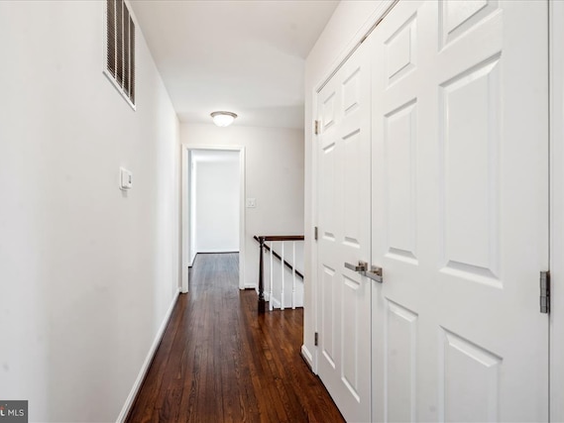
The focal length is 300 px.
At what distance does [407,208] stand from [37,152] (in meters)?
1.21

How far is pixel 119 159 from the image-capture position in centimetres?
157

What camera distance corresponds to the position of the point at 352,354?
1599mm

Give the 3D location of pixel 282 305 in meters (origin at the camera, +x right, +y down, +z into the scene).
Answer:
(0.01, 1.12, 3.59)

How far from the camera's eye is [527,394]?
725mm

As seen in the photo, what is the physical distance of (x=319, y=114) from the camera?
2.10 meters

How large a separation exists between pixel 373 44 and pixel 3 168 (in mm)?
1436

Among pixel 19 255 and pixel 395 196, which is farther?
pixel 395 196

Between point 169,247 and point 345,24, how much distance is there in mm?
2751

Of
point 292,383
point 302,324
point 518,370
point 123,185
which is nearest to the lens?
point 518,370

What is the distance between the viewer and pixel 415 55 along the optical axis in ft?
3.60

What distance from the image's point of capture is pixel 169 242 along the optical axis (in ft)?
11.2

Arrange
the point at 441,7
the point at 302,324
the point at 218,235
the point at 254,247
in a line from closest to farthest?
the point at 441,7, the point at 302,324, the point at 254,247, the point at 218,235

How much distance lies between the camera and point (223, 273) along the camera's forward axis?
5519 millimetres

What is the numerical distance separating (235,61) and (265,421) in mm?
2547

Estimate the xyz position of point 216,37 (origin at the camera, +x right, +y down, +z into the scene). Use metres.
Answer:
(-0.46, -1.23, 2.13)

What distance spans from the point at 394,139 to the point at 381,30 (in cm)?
51

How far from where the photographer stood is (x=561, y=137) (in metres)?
0.64

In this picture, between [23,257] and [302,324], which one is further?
[302,324]

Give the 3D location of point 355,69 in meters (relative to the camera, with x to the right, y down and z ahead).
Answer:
(0.38, -0.73, 1.57)

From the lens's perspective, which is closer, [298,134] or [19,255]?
[19,255]

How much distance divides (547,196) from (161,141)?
9.23ft

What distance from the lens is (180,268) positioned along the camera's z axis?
420 cm
